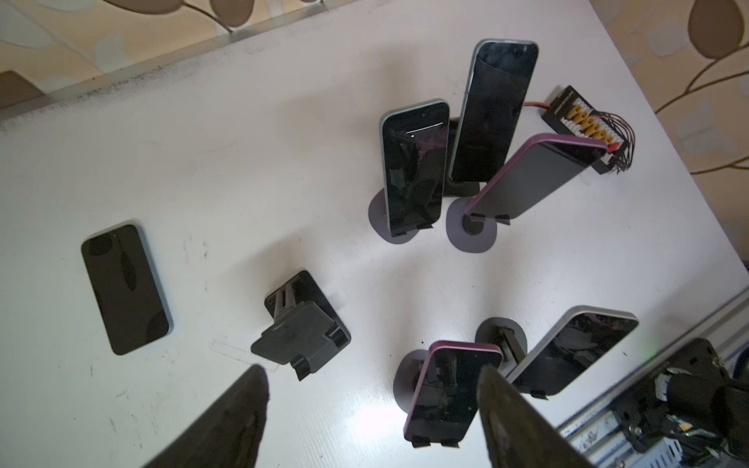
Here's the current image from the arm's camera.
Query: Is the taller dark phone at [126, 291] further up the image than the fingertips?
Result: yes
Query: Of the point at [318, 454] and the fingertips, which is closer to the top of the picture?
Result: the fingertips
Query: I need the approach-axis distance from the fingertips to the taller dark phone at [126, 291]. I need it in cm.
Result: 20.6
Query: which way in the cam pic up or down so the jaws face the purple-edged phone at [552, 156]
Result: up
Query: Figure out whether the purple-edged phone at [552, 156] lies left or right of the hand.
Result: right
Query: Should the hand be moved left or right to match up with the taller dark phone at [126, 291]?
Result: left
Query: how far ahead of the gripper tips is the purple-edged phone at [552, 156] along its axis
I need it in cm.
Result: 17.7
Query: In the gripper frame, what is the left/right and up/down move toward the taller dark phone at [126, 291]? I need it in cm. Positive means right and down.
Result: -31.9, 12.7
